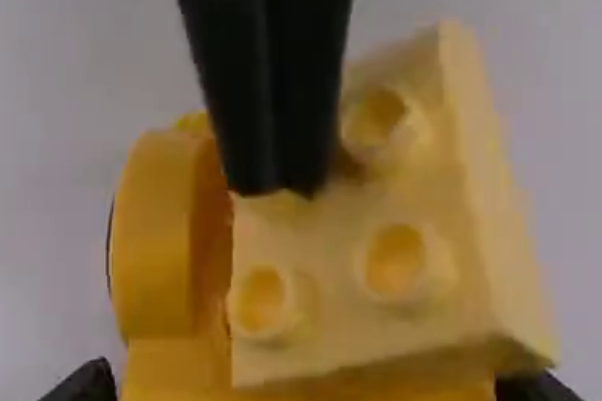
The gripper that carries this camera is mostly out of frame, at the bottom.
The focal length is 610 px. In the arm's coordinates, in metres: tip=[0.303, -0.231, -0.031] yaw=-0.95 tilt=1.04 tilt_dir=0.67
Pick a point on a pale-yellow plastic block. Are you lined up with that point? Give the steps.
Pale-yellow plastic block: at (351, 338)
Going straight down, the gripper lands at: (305, 389)
Offset right in the image: about 0.008 m
Offset up in the image: about -0.003 m
Image right, in the arm's axes = (cos(yaw), sin(yaw)) = (cos(-0.95), sin(-0.95)) = (0.582, -0.813)
Image up, in the arm's axes = (-sin(yaw), cos(yaw)) = (0.813, 0.582)
Move = offset right * image right + offset up * image up = 0.008 * (0.582, -0.813) + (-0.003) * (0.813, 0.582) = (0.002, -0.008) m
Target = tip + move = (0.303, -0.231) + (0.002, -0.008) = (0.305, -0.239) m
Length of the move = sqrt(0.002^2 + (-0.008)^2) = 0.008 m
Lined up (within 0.02 m)? 0.008 < 0.02, so yes
